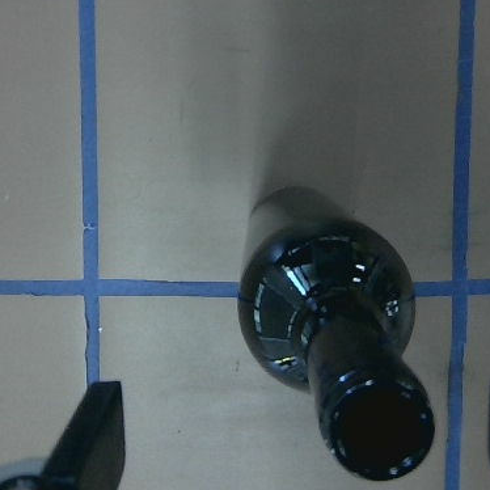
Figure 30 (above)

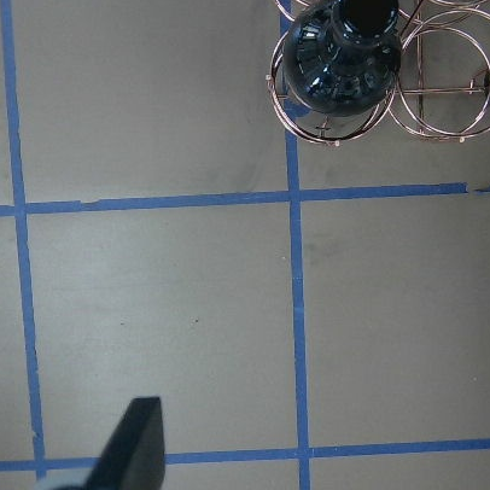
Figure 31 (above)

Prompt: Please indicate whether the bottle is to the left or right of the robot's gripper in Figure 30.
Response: right

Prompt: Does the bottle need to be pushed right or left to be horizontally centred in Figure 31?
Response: left

